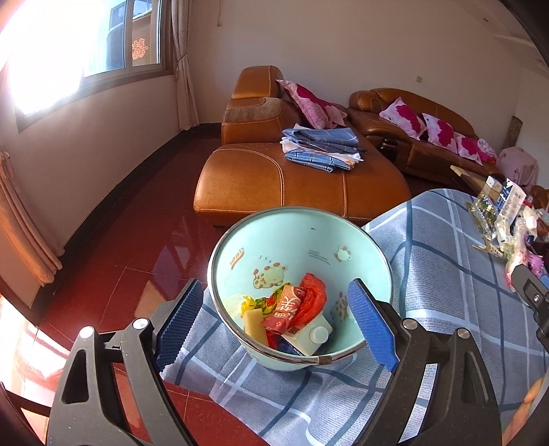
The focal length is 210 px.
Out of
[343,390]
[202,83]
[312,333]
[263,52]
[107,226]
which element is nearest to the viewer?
[343,390]

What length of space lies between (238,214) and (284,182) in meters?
0.225

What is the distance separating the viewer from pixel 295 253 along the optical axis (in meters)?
0.367

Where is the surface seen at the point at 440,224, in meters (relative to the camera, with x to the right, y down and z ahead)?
(0.286, -0.001, 0.284)

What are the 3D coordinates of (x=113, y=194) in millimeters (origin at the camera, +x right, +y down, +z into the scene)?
(-1220, -237, 1245)

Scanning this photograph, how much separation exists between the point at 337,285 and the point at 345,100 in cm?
255.0

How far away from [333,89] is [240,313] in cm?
261.1

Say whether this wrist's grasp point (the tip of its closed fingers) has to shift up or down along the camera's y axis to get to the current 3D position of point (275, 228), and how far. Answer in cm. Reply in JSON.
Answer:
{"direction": "up", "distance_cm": 3.0}

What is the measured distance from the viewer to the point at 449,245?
251 mm

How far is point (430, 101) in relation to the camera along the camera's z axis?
176.8 centimetres

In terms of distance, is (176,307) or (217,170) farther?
(217,170)

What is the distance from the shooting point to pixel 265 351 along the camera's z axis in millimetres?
159

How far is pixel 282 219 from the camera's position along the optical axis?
1.038ft

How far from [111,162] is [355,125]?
83.74 inches

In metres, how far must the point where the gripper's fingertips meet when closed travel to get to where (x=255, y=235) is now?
0.184

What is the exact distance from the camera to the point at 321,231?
0.330 meters

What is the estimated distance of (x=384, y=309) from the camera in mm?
81

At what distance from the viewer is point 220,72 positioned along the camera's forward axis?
196.3 centimetres

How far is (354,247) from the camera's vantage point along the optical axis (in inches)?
11.87

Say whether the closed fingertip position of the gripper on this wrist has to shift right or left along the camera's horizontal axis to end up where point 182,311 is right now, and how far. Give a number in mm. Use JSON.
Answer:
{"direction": "left", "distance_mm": 42}

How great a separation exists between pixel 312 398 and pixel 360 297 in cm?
33.3

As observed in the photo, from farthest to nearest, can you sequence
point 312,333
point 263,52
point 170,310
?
point 263,52
point 312,333
point 170,310

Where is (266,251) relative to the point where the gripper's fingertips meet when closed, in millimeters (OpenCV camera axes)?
(-13, 8, 219)

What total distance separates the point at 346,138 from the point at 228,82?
1889 mm

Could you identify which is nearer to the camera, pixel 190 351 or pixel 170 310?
pixel 170 310

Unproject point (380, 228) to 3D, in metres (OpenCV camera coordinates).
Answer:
(0.191, 0.005, 0.350)

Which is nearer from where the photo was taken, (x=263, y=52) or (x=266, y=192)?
(x=266, y=192)
